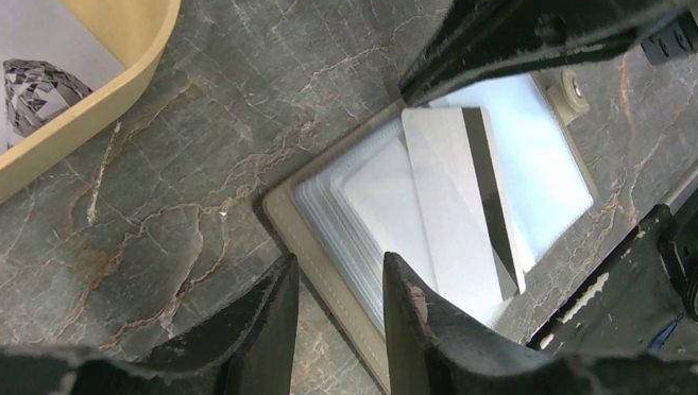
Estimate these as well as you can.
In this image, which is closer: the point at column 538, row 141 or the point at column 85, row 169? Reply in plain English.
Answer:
Comparing how far the point at column 538, row 141 and the point at column 85, row 169 are from the camera, the nearer is the point at column 85, row 169.
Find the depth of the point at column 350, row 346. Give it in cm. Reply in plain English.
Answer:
The picture puts the point at column 350, row 346 at a depth of 17.8 centimetres.
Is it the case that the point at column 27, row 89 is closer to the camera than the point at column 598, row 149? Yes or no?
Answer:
Yes
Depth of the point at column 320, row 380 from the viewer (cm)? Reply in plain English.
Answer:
The point at column 320, row 380 has a depth from the camera of 17.1 centimetres.
